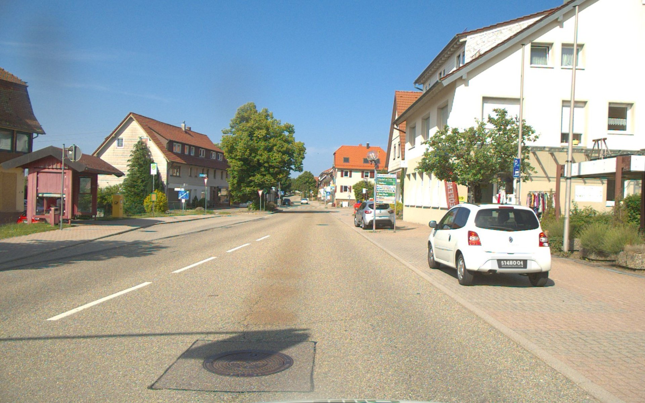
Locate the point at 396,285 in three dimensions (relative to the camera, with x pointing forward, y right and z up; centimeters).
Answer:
(994, 126, -153)

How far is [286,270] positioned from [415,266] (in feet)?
9.92

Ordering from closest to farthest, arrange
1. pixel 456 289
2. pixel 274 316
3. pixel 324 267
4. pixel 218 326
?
1. pixel 218 326
2. pixel 274 316
3. pixel 456 289
4. pixel 324 267

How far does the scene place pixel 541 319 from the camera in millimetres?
7176

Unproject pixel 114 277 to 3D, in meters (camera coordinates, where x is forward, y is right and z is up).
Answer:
(11.05, -4.34, -1.53)

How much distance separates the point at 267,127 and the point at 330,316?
56.2 metres

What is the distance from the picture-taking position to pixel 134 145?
6546cm

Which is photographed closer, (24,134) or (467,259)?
(467,259)

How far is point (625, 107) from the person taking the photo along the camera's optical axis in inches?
1013

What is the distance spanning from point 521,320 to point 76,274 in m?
8.92

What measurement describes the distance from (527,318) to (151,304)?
541cm

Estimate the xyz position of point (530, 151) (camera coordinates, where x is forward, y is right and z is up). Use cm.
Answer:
(2039, 763, 165)

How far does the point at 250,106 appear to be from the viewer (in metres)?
64.4

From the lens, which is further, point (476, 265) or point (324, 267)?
point (324, 267)

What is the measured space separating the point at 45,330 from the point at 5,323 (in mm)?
843

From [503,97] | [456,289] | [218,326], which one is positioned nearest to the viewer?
[218,326]

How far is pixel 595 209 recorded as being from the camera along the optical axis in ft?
83.0

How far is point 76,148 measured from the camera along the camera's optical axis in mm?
21101

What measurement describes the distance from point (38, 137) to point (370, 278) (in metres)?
38.4

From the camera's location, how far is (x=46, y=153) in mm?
22501

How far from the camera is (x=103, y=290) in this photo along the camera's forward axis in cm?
933

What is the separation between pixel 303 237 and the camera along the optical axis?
914 inches

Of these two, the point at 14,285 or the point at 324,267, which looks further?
the point at 324,267
